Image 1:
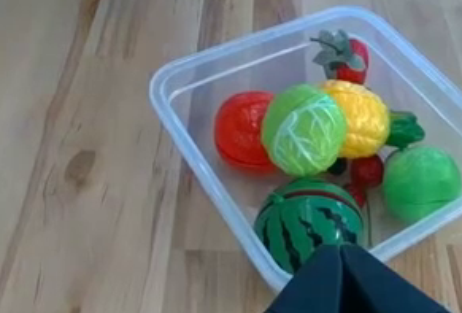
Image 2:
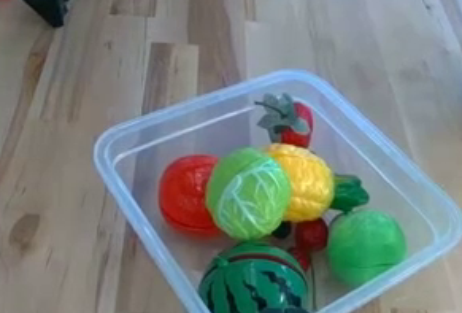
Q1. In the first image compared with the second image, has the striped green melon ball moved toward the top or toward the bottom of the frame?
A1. Toward the top.

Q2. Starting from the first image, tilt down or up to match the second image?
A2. Up.

